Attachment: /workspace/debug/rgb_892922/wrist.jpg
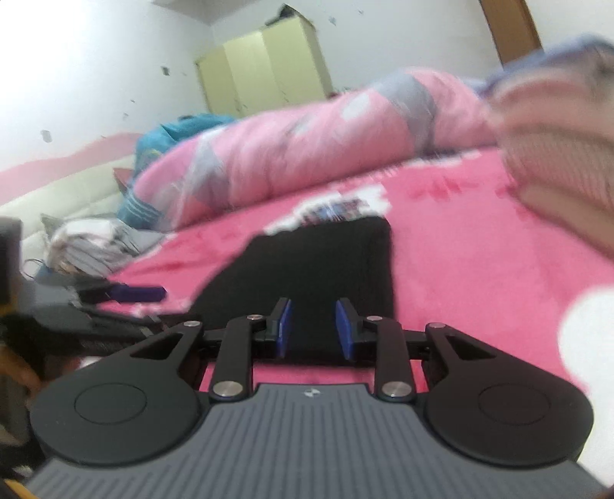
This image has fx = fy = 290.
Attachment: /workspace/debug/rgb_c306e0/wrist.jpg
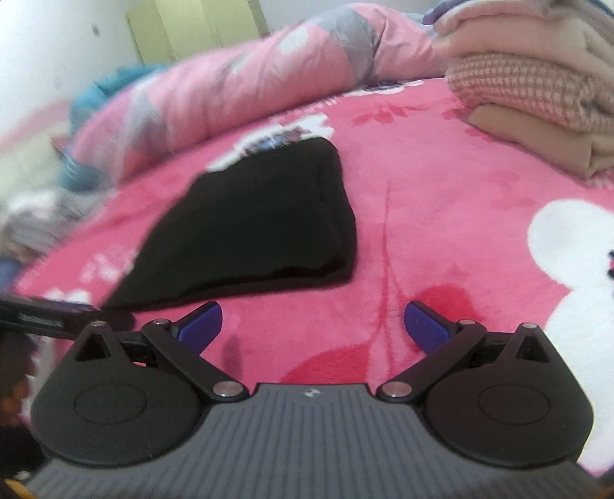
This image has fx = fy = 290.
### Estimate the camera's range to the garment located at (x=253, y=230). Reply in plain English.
It's roughly 22.7 cm from the lens.

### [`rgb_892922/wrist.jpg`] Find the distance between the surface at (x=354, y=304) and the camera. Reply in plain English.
Roughly 22.0 cm.

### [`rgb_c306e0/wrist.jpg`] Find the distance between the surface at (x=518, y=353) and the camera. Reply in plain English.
Roughly 6.6 cm.

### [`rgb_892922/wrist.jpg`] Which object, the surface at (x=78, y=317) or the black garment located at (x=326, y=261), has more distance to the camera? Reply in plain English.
It's the black garment located at (x=326, y=261).

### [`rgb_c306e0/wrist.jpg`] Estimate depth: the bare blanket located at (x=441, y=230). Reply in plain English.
18.7 cm from the camera.

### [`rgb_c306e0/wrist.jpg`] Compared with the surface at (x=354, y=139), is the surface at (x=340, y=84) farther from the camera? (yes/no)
Yes

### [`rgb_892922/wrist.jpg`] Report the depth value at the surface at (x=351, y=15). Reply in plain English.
Maybe 196.4 cm.

